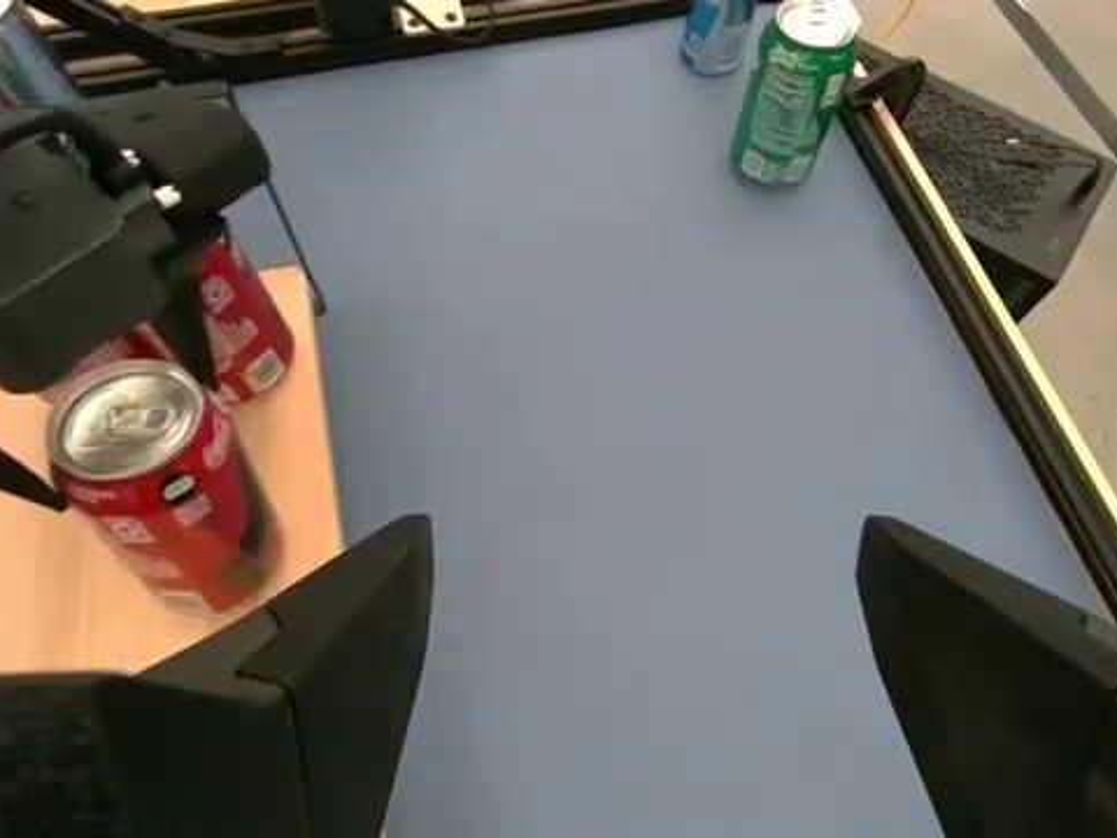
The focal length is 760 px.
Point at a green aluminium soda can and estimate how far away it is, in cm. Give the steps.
Position in the image: (810, 36)
Endpoints: (749, 77), (839, 101)
Apparent size = √((839 − 749)² + (101 − 77)²) = 93 px
True size ≈ 6.3 cm
Depth = focal length × true size / apparent size = 760 × 6.3 / 93 = 51.5 cm
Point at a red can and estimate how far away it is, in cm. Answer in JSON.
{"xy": [252, 338], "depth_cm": 39.4}
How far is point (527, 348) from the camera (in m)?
0.506
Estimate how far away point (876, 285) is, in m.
0.543
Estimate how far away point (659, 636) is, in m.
0.426
